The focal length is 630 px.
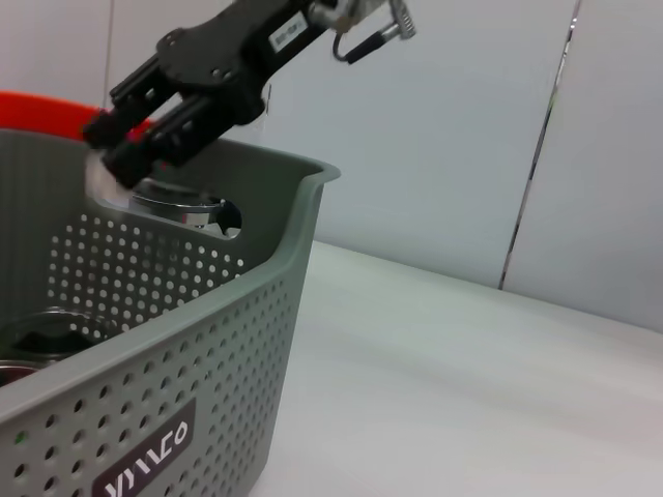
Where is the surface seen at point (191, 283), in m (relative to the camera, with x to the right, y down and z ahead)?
(-0.088, 0.020, 0.413)

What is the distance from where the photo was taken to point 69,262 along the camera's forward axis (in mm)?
439

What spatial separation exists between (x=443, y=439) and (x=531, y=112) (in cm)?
49.3

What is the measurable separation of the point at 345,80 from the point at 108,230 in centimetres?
52.9

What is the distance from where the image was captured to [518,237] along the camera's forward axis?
2.746 ft

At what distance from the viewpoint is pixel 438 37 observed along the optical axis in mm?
822

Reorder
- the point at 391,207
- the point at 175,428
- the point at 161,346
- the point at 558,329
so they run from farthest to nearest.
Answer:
the point at 391,207 > the point at 558,329 > the point at 175,428 > the point at 161,346

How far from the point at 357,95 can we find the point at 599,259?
1.257ft

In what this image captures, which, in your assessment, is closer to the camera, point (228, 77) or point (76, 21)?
point (228, 77)

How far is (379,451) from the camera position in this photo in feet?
1.42

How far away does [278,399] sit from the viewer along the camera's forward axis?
361 mm

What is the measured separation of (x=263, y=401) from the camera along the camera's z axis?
0.33 m

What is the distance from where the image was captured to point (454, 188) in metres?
0.85

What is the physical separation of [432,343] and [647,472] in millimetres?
219

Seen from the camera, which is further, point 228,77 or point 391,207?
point 391,207

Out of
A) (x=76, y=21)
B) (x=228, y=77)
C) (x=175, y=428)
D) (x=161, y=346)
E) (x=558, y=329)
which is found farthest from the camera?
(x=558, y=329)

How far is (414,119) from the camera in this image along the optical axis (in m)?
0.85

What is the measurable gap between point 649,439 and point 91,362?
1.605 ft

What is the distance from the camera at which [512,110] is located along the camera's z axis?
2.652ft

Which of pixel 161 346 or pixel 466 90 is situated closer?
pixel 161 346

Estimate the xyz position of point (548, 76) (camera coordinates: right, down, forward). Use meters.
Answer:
(0.276, -0.218, 0.786)

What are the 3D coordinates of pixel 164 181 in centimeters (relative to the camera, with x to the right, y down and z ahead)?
(-10.4, -4.6, 41.0)

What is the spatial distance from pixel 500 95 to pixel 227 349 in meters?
0.65
